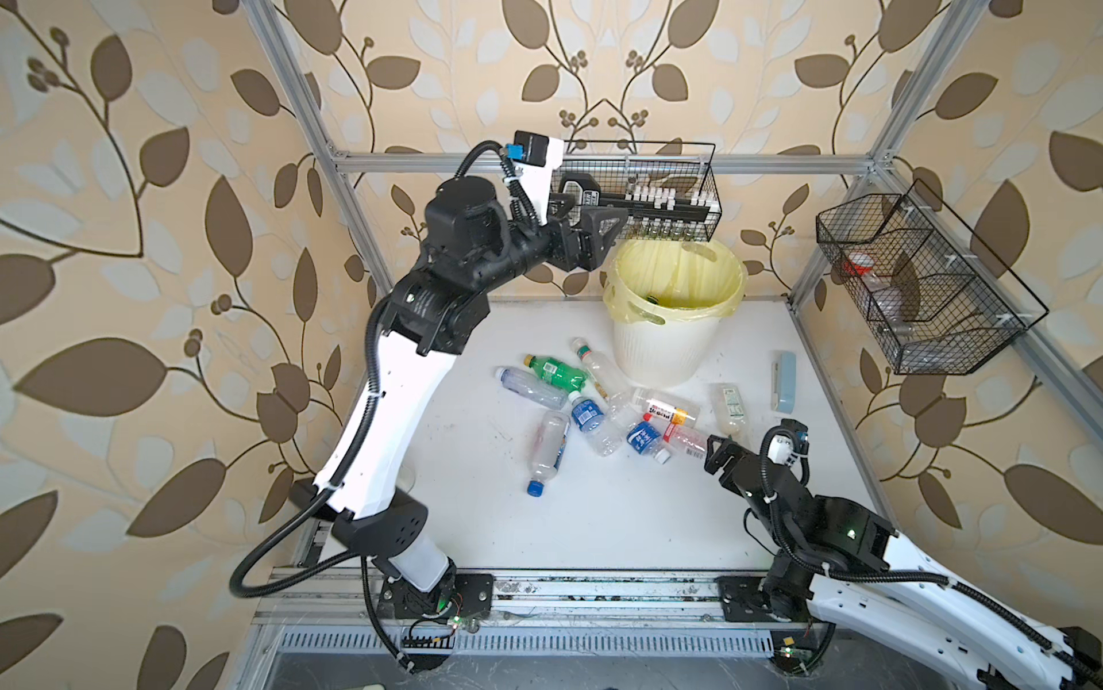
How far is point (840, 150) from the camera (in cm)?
92.1
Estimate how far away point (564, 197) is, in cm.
55.3
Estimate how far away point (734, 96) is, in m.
0.838
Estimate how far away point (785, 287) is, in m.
1.232
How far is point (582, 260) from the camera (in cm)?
48.9
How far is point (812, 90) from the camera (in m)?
0.832
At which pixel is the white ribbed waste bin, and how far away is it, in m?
(664, 355), 0.929 m
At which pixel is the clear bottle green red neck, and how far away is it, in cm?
(601, 372), 102.6 cm
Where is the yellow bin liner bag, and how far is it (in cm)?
(659, 282), 106.0 cm
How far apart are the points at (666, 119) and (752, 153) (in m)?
0.212
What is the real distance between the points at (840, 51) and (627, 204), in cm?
46.8
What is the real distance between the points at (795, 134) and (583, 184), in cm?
48.0
